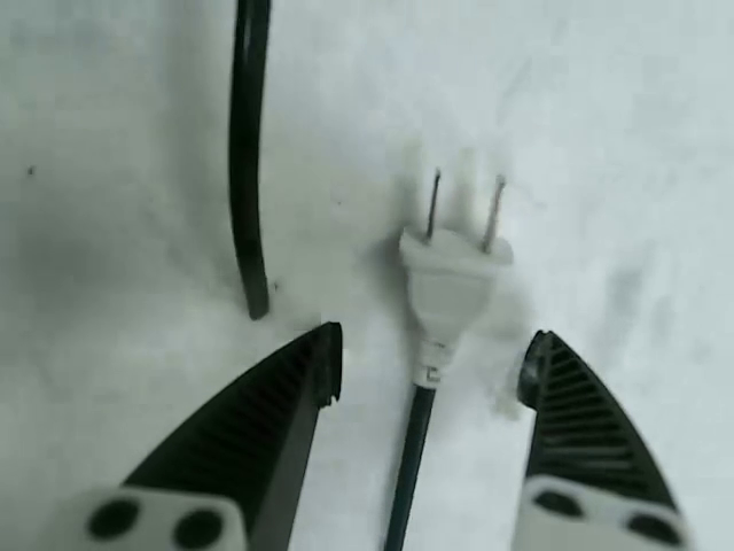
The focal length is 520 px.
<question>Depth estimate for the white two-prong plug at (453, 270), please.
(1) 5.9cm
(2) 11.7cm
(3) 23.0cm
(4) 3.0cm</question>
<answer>2</answer>
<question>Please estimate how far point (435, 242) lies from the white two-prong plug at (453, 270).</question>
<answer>0.8cm</answer>
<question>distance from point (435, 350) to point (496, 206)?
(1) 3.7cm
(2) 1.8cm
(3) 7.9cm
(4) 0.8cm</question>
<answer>1</answer>
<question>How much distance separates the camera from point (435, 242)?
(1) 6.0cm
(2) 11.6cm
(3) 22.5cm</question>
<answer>2</answer>
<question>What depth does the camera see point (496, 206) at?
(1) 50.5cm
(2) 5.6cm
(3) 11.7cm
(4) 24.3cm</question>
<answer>3</answer>
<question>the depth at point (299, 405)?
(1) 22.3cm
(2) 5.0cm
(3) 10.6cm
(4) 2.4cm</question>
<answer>3</answer>
